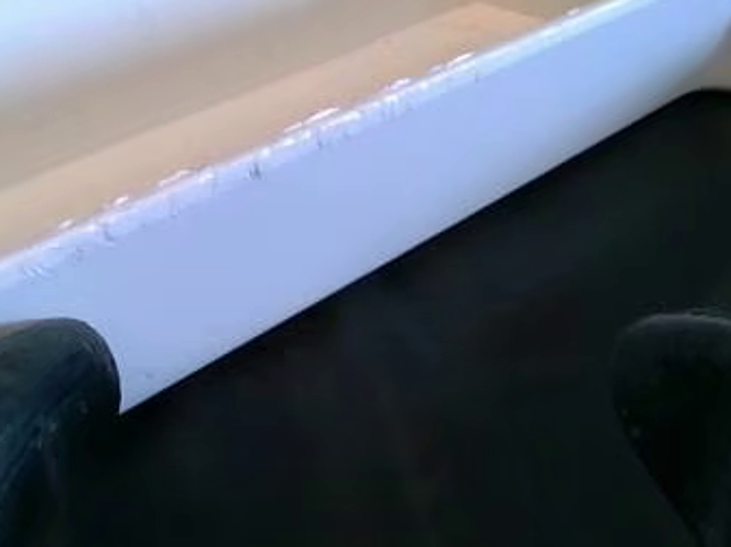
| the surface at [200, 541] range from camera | 11 cm |
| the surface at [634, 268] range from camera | 17 cm |
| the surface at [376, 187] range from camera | 12 cm |
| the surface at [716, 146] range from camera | 21 cm |
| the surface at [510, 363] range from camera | 14 cm |
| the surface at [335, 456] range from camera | 13 cm |
